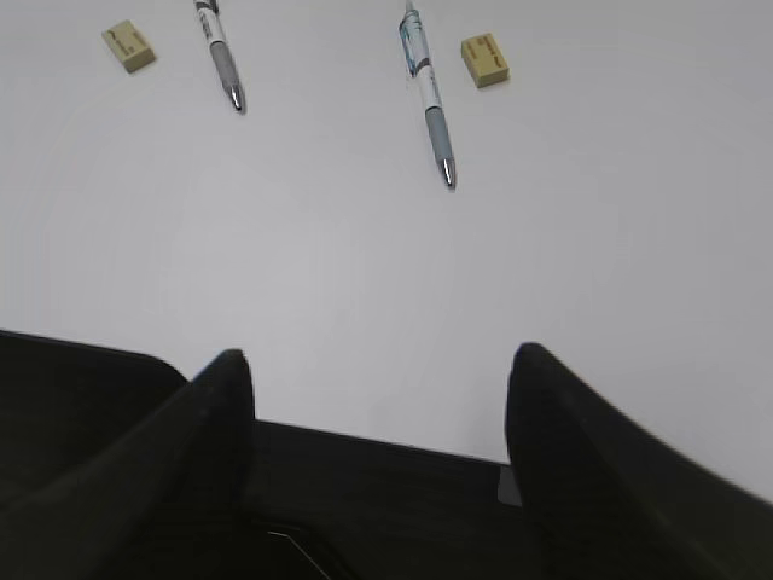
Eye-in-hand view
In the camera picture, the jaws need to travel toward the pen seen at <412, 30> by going up.
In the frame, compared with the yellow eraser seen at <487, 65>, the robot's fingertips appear lower.
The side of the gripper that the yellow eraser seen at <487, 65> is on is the right.
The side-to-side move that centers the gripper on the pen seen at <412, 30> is 3cm right.
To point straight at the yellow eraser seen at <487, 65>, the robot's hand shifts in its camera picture up.
